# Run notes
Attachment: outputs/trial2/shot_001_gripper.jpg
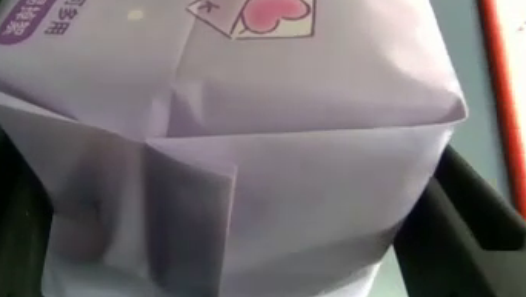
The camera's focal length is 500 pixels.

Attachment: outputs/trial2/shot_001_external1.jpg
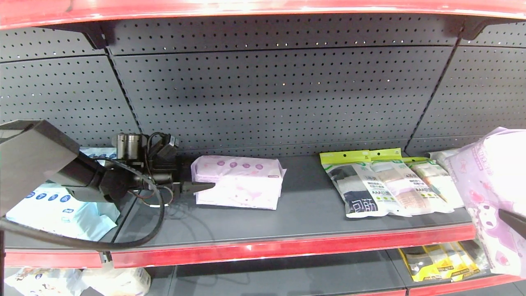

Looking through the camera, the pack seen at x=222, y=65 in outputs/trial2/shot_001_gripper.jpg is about 0.080 meters away.
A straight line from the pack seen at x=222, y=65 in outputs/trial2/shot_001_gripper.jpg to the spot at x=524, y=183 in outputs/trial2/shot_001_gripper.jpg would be 0.195 meters long.
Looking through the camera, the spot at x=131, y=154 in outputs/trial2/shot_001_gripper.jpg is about 0.075 meters away.
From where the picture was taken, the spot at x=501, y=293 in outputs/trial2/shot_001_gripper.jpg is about 0.080 meters away.
